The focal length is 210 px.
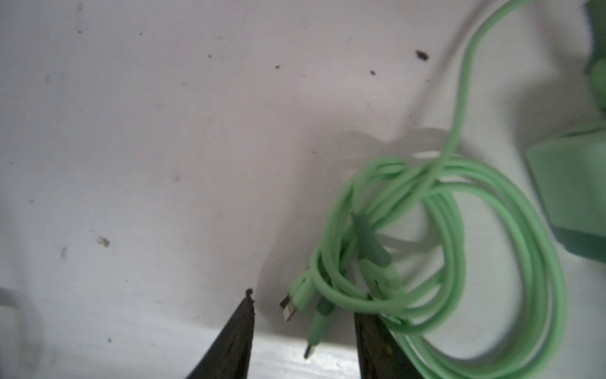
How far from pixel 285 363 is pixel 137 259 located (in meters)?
0.087

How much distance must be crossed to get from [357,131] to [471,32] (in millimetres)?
63

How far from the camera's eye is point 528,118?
91mm

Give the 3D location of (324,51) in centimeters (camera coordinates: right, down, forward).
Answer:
(1.1, -5.8, 9.9)

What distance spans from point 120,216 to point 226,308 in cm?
7.0

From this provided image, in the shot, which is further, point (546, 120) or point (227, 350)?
point (546, 120)

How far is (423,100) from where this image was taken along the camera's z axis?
0.311ft

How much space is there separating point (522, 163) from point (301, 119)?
0.319 feet

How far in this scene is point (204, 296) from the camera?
0.104 m

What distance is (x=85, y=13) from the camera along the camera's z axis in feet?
0.364

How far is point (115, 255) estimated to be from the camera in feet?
0.354

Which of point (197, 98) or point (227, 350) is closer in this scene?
point (227, 350)

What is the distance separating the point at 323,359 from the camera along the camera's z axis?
0.099m

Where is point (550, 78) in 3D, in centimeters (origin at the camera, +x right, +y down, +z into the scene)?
(10.6, -4.2, 9.0)

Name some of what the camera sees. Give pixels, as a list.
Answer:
- green cable (442, 230)

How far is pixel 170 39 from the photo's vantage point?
10.6cm

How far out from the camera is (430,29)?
0.311 ft
